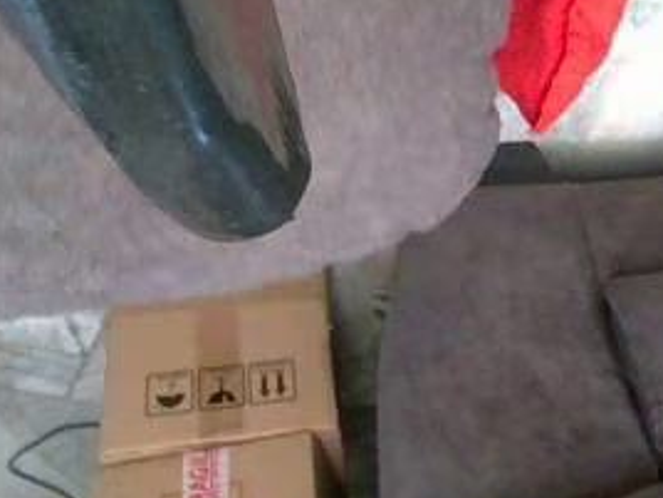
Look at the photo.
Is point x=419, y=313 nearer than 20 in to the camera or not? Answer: No
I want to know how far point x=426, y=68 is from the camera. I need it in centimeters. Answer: 27.9 cm
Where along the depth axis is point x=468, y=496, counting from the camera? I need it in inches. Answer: 31.7 in
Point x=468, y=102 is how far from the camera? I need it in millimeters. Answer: 301 mm
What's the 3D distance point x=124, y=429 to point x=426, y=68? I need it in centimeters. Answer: 86.7 cm
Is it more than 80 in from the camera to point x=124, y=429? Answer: No
